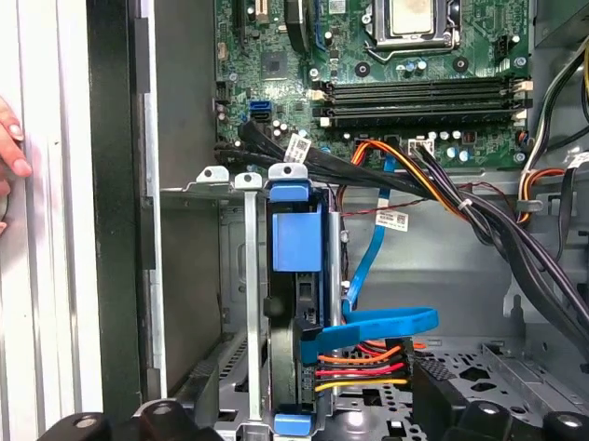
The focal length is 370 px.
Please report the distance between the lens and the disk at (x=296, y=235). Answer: 166 millimetres
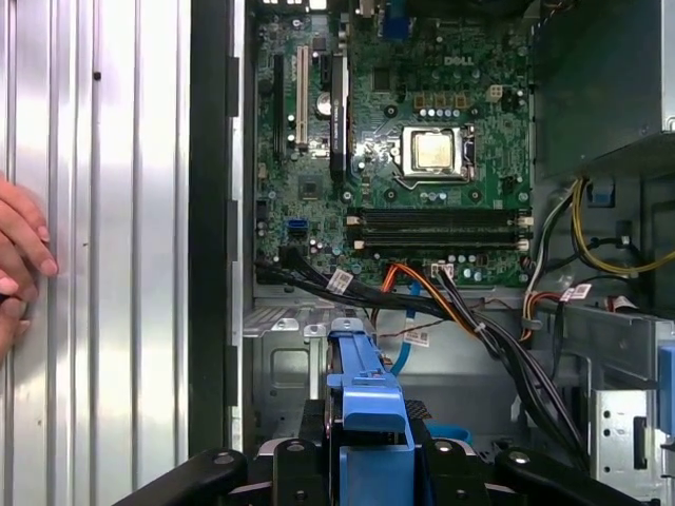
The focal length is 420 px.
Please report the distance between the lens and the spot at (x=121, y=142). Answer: 395 millimetres
